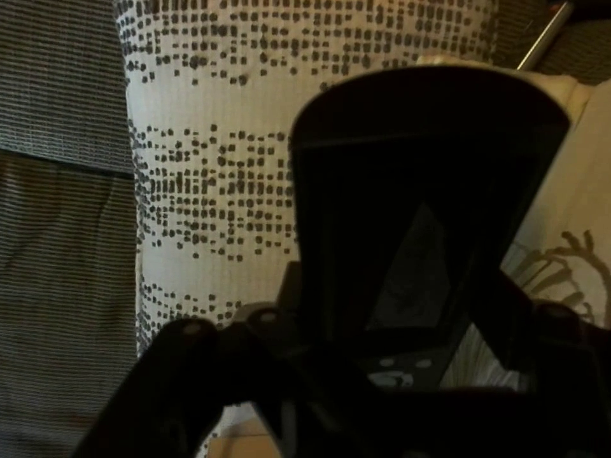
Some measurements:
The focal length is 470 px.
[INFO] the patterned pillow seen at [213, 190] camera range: 12.8in
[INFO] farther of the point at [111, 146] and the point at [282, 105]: the point at [111, 146]
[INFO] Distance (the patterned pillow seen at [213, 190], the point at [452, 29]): 7.5in
